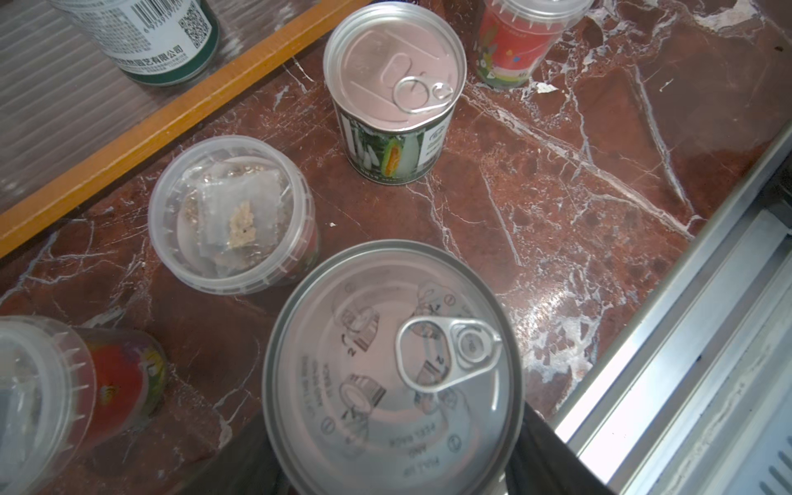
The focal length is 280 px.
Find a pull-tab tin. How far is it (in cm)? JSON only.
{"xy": [392, 373], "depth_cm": 8.2}
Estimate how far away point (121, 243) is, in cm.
18.4
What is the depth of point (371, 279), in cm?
9.1
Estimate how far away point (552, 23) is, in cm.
16.1
